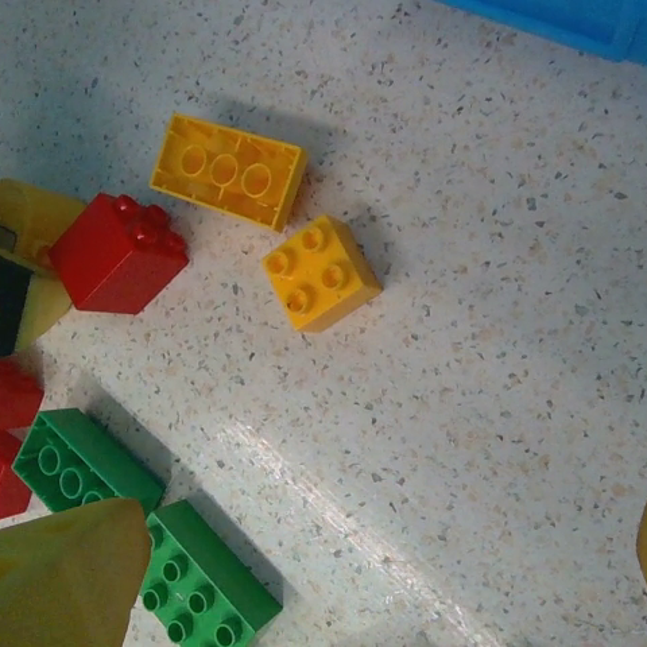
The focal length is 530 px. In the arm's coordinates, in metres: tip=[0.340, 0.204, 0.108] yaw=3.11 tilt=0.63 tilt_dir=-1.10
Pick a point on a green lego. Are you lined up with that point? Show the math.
Green lego: at (202, 593)
Where the gripper would land if lowered vertically: (483, 448)
Offset right in the picture ≈ -0.103 m
Offset up in the picture ≈ -0.055 m
Picture right, in the arm's axes = (cos(yaw), sin(yaw)) = (cos(3.11), sin(3.11)) = (-1.000, 0.032)
Picture up, in the arm's axes = (-sin(yaw), cos(yaw)) = (-0.032, -1.000)
Move = offset right · picture right + offset up · picture up = -0.103 · (-1.000, 0.032) + (-0.055) · (-0.032, -1.000) = (0.105, 0.052) m
Target = tip + move = (0.340, 0.204) + (0.105, 0.052) = (0.445, 0.256) m
Distance to move = √(0.105² + 0.052²) = 0.117 m
Lined up (within 0.02 m)? 0.117 ≥ 0.02, so no
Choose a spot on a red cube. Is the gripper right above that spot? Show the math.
Red cube: at (119, 255)
Where the gripper would land if lowered vertically: (483, 448)
Offset right in the picture ≈ -0.133 m
Offset up in the picture ≈ 0.074 m
Picture right, in the arm's axes = (cos(yaw), sin(yaw)) = (cos(3.11), sin(3.11)) = (-1.000, 0.032)
Picture up, in the arm's axes = (-sin(yaw), cos(yaw)) = (-0.032, -1.000)
Move = offset right · picture right + offset up · picture up = -0.133 · (-1.000, 0.032) + 0.074 · (-0.032, -1.000) = (0.131, -0.078) m
Target = tip + move = (0.340, 0.204) + (0.131, -0.078) = (0.471, 0.126) m
Distance to move = √(0.131² + (-0.078)²) = 0.152 m
Lined up (within 0.02 m)? 0.152 ≥ 0.02, so no
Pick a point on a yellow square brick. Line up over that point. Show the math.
Yellow square brick: at (322, 279)
Where the gripper would land if lowered vertically: (483, 448)
Offset right in the picture ≈ -0.050 m
Offset up in the picture ≈ 0.059 m
Picture right, in the arm's axes = (cos(yaw), sin(yaw)) = (cos(3.11), sin(3.11)) = (-1.000, 0.032)
Picture up, in the arm's axes = (-sin(yaw), cos(yaw)) = (-0.032, -1.000)
Move = offset right · picture right + offset up · picture up = -0.050 · (-1.000, 0.032) + 0.059 · (-0.032, -1.000) = (0.048, -0.061) m
Target = tip + move = (0.340, 0.204) + (0.048, -0.061) = (0.388, 0.143) m
Distance to move = √(0.048² + (-0.061)²) = 0.078 m
Lined up already (within 0.02 m)? 0.078 ≥ 0.02, so no
